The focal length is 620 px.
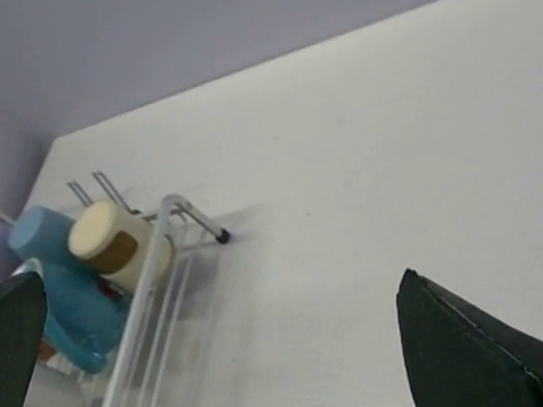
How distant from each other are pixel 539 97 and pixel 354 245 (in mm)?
208

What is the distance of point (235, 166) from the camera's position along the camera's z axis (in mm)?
739

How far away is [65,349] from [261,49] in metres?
0.47

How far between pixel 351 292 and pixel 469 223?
0.12m

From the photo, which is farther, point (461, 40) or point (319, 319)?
point (461, 40)

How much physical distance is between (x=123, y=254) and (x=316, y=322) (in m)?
0.19

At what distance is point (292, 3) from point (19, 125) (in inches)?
22.42

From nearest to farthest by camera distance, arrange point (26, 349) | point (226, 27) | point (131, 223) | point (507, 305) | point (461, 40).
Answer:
point (26, 349)
point (507, 305)
point (131, 223)
point (461, 40)
point (226, 27)

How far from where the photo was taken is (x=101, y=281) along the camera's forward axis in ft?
2.05

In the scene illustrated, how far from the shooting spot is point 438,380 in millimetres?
120

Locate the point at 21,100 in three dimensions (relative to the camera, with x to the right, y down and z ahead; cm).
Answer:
(-41.3, -17.1, 100.4)

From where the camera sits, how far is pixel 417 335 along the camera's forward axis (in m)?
0.13

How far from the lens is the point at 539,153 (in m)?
0.53

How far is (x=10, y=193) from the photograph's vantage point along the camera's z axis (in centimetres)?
103.2

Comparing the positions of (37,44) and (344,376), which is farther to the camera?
(37,44)

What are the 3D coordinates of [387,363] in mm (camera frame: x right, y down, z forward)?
(92, 128, 496)

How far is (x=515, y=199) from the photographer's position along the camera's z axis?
0.51 m

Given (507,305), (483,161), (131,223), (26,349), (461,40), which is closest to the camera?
(26,349)

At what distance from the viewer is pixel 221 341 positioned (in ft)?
1.98

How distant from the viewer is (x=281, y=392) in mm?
534

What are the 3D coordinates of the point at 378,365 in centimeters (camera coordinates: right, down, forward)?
(8.5, 13.0, 50.0)

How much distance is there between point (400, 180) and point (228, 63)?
36.4cm

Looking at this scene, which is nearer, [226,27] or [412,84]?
[412,84]
